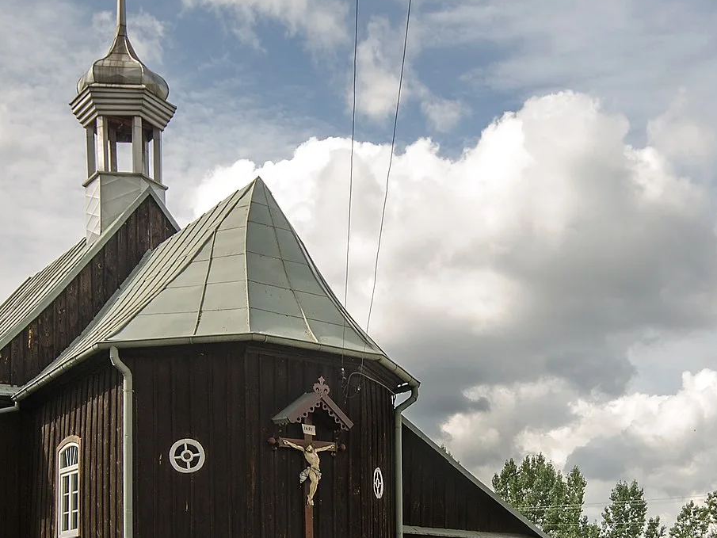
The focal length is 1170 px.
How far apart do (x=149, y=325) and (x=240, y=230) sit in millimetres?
2619

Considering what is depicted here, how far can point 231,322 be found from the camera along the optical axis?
15668mm

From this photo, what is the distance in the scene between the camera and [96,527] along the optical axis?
15645 millimetres

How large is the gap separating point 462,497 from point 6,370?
7.84 metres

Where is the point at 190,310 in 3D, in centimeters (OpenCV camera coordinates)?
(-227, 58, 1606)

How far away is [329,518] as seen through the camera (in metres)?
15.6

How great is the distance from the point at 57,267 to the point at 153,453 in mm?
10823

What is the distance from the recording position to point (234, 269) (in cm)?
1695

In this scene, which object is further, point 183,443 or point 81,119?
point 81,119

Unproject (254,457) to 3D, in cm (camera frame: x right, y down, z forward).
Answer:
(-136, 247, 1528)

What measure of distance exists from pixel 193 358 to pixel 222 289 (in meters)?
1.41

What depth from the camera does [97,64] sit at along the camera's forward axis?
913 inches

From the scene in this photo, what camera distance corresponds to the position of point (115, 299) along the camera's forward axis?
2062cm

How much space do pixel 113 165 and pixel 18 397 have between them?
21.0ft

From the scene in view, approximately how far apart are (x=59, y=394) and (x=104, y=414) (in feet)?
6.99

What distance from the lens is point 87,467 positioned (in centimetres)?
1613

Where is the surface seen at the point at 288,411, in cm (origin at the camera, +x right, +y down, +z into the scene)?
(-92, 189, 1547)

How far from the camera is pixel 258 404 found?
1550cm

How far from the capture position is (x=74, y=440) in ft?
54.8
